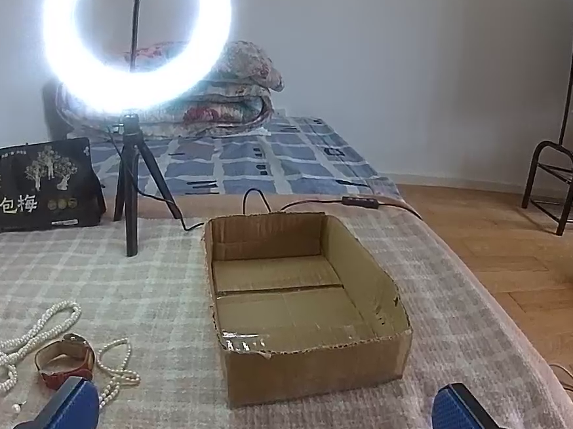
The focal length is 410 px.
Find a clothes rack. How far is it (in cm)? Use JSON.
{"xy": [570, 193], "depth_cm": 139.8}
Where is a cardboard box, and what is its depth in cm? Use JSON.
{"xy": [308, 314], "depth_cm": 43.6}
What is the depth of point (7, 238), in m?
0.59
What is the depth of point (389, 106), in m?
1.72
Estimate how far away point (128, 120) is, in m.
0.54
